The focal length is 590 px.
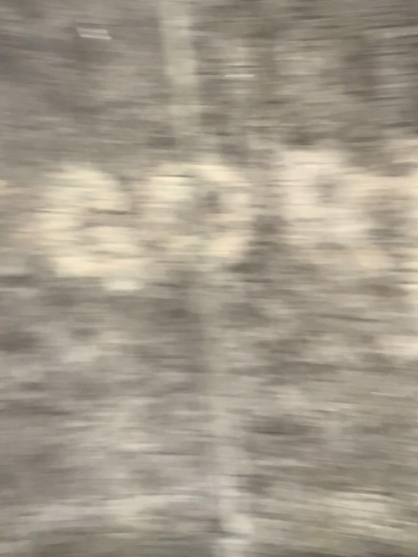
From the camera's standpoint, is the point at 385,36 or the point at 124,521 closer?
the point at 385,36

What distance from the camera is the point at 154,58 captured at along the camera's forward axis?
1.95 metres

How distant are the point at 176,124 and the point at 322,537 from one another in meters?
1.47

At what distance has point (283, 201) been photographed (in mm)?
1963

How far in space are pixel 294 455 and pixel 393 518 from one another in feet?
1.28

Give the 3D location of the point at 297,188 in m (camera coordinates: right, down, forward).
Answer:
(0.30, -0.30, 1.96)

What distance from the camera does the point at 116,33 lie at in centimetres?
195

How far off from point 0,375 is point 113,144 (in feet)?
2.90

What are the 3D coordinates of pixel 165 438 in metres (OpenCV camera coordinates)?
(-0.15, 0.54, 2.03)

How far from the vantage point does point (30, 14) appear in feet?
6.47

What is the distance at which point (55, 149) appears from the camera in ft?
6.55

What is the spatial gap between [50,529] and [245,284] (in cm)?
108

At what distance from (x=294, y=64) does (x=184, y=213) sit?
615 mm

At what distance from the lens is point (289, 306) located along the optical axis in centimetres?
198

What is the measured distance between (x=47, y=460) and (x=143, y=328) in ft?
1.86

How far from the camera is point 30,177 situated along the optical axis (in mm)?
2009

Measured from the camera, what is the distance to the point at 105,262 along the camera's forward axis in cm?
201

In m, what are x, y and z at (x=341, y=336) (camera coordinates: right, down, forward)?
(0.44, 0.19, 1.98)

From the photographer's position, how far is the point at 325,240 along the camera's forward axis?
1.96 m
